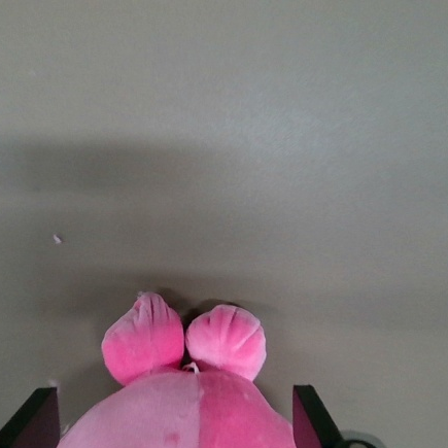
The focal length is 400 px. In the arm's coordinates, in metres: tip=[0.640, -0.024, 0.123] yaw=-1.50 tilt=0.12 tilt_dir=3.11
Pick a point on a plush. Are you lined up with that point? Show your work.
Plush: pixel (194, 429)
Going straight down, the gripper lands at: (187, 290)
Gap right in the picture ≈ 0.006 m
Gap up in the picture ≈ -0.043 m
Picture right, in the arm's axes = (cos(yaw), sin(yaw)) = (cos(-1.50), sin(-1.50)) = (0.071, -0.997)
Picture up, in the arm's axes = (-sin(yaw), cos(yaw)) = (0.997, 0.071)
Move = gap right × picture right + gap up × picture up = 0.006 × (0.071, -0.997) + (-0.043) × (0.997, 0.071) = (-0.042, -0.009) m
New position = tip + move = (0.640, -0.024) + (-0.042, -0.009) = (0.598, -0.033) m
Length of the move = √((-0.042)² + (-0.009)²) = 0.043 m
Lined up (within 0.02 m)? 0.043 ≥ 0.02, so no
